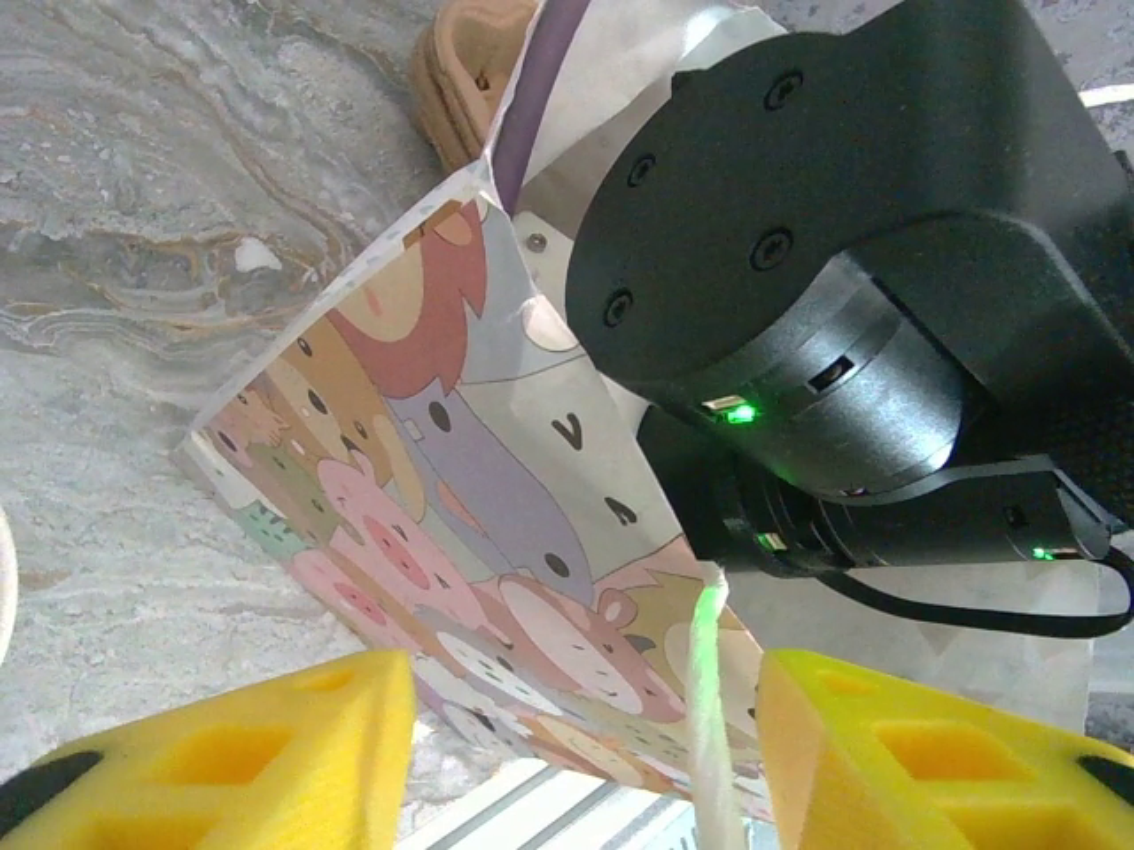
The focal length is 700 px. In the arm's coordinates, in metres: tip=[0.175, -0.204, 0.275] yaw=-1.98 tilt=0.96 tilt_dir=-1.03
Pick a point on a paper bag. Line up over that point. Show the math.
Paper bag: pixel (408, 494)
Where the gripper would land: (186, 645)
Gap right in the picture ≈ 0.015 m
Gap up in the picture ≈ 0.040 m
Picture right, in the arm's axes = (cos(yaw), sin(yaw)) = (cos(-1.98), sin(-1.98)) = (-0.398, -0.917)
Picture up, in the arm's axes = (-sin(yaw), cos(yaw)) = (0.917, -0.398)
Move = gap right · picture right + gap up · picture up = 0.015 · (-0.398, -0.917) + 0.040 · (0.917, -0.398) = (0.031, -0.030) m
Goal = tip + move = (0.175, -0.204) + (0.031, -0.030) = (0.206, -0.234) m
Length of the move = √(0.031² + (-0.030)²) = 0.043 m
Lined up to begin with (within 0.02 m)? 0.043 ≥ 0.02, so no
